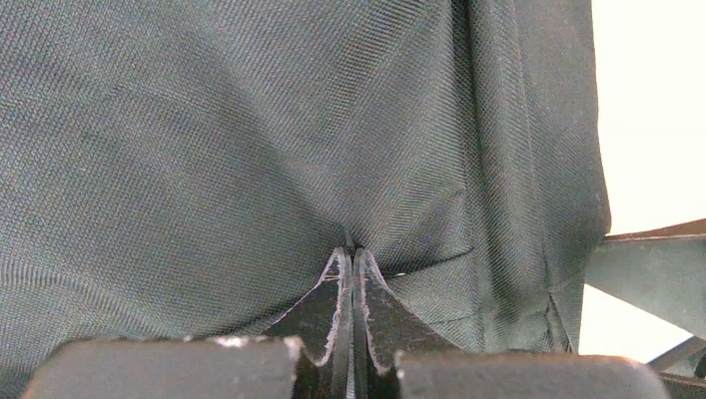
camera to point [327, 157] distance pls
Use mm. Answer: 132 millimetres
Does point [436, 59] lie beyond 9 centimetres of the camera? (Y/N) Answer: Y
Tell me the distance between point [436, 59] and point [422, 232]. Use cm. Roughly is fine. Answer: 6 centimetres
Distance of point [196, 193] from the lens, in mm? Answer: 122 millimetres
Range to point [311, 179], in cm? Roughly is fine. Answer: 13 centimetres
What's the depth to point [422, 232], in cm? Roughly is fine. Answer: 15 centimetres
